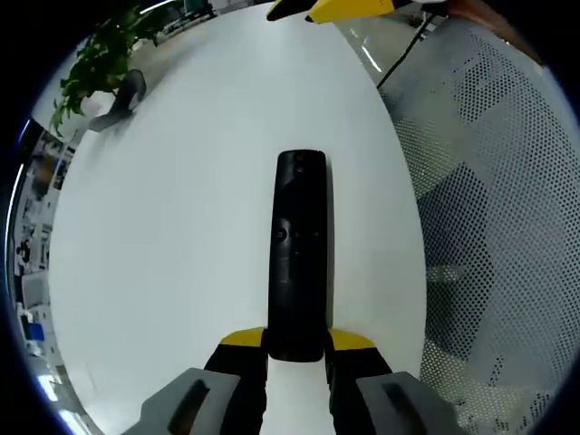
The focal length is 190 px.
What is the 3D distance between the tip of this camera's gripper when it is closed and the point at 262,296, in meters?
0.027

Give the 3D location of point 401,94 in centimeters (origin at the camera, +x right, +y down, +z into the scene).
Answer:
(11.0, -15.2, 14.6)

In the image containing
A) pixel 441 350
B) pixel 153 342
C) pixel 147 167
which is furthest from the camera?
pixel 147 167

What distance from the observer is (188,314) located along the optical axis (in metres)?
0.134

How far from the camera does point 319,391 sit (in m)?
0.112

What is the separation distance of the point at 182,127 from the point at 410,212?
26.9 cm

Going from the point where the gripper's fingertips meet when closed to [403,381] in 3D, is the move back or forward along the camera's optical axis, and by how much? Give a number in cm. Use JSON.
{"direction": "back", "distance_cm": 7.8}

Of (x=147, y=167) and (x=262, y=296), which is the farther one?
(x=147, y=167)

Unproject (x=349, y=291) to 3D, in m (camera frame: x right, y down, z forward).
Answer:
(0.034, 0.041, 0.127)

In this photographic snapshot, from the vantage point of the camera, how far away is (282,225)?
125 mm

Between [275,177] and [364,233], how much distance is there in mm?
78

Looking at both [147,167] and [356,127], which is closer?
[356,127]

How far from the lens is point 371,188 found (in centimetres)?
14.2

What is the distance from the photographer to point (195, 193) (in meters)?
0.156

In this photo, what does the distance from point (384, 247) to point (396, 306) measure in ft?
0.149

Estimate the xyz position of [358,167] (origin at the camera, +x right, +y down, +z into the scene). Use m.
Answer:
(0.048, -0.055, 0.146)

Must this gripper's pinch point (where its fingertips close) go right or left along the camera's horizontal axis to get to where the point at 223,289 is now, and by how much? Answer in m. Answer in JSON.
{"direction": "left", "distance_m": 0.057}

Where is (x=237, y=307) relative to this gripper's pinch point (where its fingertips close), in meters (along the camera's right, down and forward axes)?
(-0.045, 0.006, 0.008)

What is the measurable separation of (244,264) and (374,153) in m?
0.142

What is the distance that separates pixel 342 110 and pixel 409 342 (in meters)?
0.218

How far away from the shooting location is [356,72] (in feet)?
0.576

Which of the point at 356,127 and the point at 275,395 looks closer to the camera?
the point at 275,395

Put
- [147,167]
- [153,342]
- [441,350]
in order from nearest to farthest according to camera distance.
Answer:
[441,350] → [153,342] → [147,167]

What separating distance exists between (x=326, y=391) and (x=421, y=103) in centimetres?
27.0

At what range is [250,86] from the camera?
184 millimetres

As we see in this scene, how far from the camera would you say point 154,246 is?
150 mm

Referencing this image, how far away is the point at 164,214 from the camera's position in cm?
15.6
